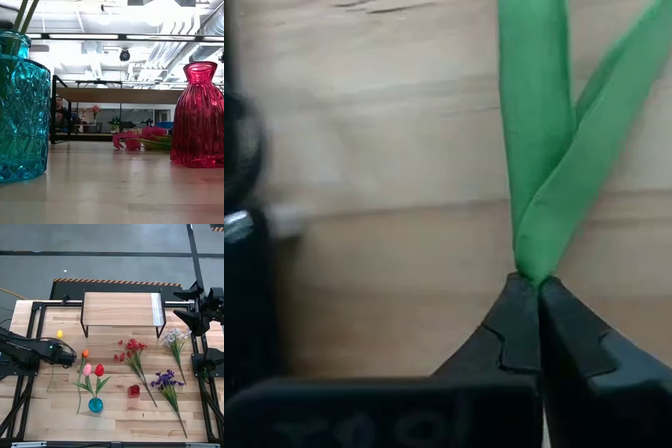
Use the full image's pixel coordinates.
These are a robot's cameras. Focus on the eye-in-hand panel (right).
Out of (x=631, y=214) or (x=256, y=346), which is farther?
(x=256, y=346)

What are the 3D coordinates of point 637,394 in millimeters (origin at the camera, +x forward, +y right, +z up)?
(42, 21, -19)

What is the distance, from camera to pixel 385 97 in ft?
0.444

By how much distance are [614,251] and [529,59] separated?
0.061 m

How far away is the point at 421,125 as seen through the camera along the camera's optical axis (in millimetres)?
132

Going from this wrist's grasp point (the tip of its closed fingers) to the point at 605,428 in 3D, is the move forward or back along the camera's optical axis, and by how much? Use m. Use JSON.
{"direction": "back", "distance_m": 0.056}

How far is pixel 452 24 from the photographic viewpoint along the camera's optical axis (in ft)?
0.414

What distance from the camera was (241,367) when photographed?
13.3 cm

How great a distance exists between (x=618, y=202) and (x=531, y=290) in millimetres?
44

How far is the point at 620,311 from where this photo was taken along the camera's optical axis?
11.8 cm

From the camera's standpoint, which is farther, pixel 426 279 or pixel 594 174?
pixel 426 279

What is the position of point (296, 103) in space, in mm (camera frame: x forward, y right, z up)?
(145, -51, 41)

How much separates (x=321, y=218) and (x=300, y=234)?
10mm

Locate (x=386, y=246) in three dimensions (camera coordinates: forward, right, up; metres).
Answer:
(0.140, -0.020, -0.008)

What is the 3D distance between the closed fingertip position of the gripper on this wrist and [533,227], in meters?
0.019

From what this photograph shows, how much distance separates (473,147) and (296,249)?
0.241ft

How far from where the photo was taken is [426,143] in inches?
5.22

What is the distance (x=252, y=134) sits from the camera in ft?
0.474

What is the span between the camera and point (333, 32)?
13.9 centimetres

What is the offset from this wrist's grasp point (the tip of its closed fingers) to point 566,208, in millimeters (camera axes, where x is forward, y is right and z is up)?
(3, 9, 24)

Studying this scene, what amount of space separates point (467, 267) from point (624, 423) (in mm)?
89

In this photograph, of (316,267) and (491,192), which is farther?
(316,267)

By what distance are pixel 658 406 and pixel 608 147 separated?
87 mm

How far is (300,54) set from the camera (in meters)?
0.143

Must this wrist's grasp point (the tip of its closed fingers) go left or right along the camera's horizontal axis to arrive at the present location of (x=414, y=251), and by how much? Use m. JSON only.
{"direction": "left", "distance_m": 0.035}
